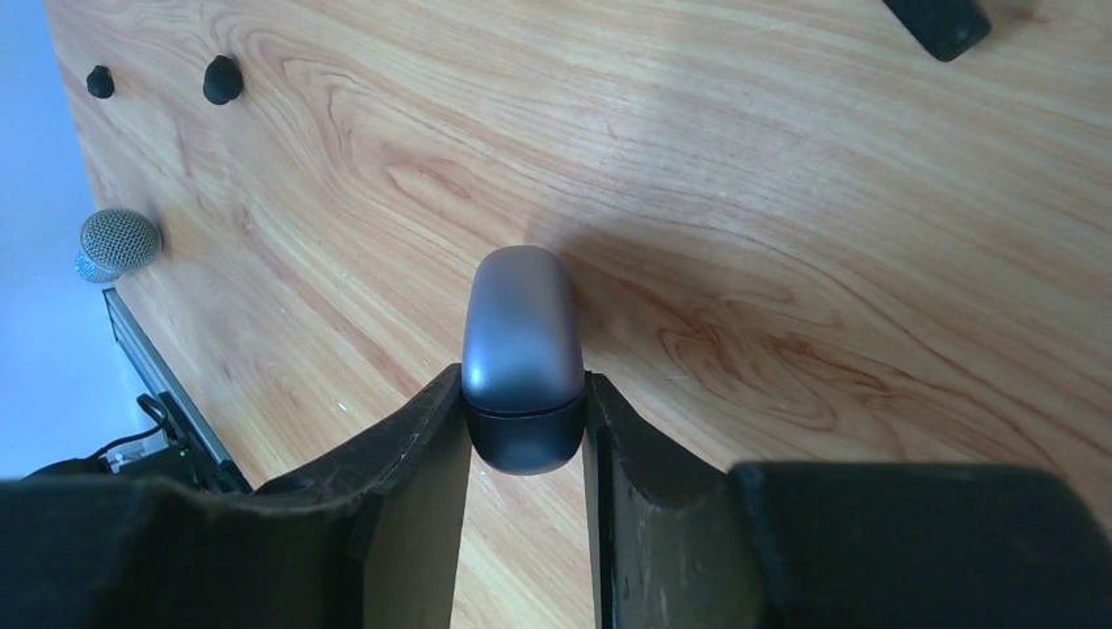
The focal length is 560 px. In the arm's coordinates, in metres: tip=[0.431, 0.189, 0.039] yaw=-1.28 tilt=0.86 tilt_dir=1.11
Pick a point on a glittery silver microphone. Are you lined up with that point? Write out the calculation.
Glittery silver microphone: at (121, 239)
Going straight down, the gripper lands at: (587, 350)
Offset right in the picture ≈ -0.434 m
Offset up in the picture ≈ -0.016 m (as if seen from straight overhead; perspective puts the point's pixel above the landing spot)
Picture right, in the arm's axes = (cos(yaw), sin(yaw)) = (cos(-1.28), sin(-1.28)) = (0.287, -0.958)
Picture up, in the arm's axes = (-sin(yaw), cos(yaw)) = (0.958, 0.287)
Move = offset right × picture right + offset up × picture up = -0.434 × (0.287, -0.958) + (-0.016) × (0.958, 0.287) = (-0.140, 0.411) m
New position = tip + move = (0.431, 0.189) + (-0.140, 0.411) = (0.291, 0.600) m
Length of the move = √((-0.140)² + 0.411²) = 0.434 m
Lined up (within 0.02 m)? 0.434 ≥ 0.02, so no
